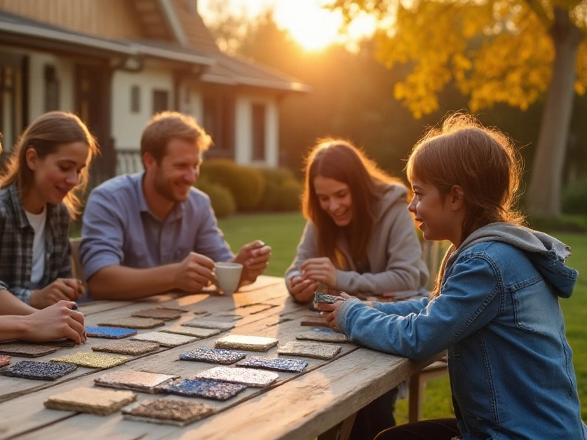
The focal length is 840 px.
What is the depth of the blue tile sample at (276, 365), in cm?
246.9
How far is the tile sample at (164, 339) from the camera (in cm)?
283.4
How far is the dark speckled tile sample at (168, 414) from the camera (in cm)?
193.2
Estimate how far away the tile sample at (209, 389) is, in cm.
214.5
